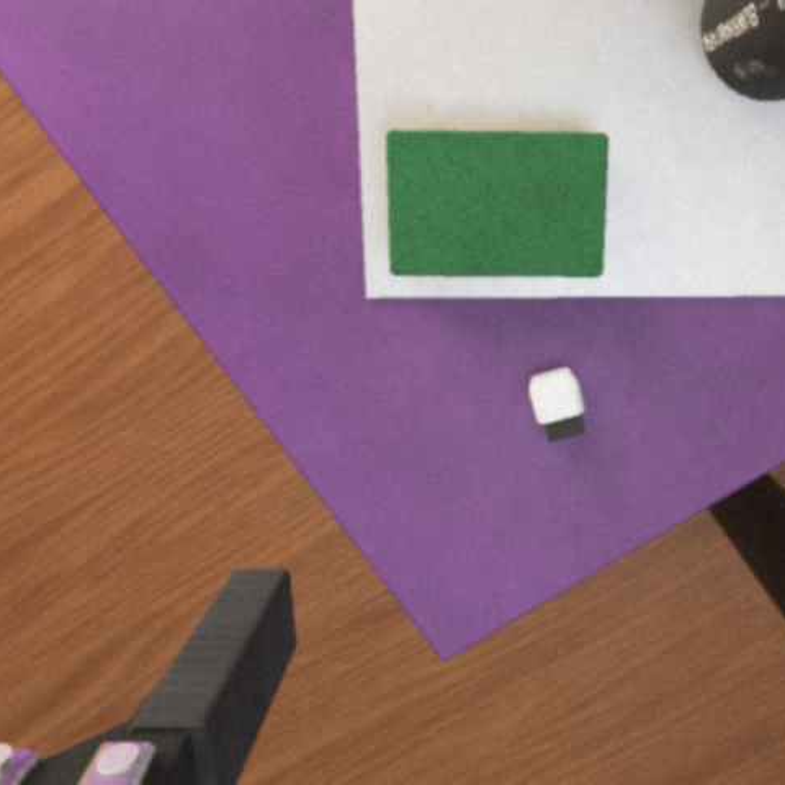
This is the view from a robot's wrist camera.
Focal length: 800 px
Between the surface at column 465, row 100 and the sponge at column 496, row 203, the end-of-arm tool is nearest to the sponge at column 496, row 203.
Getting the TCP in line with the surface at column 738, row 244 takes 0.10 m to the right and 0.04 m up.
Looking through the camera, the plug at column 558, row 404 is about 0.39 m away.
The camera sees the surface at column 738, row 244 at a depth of 0.38 m.
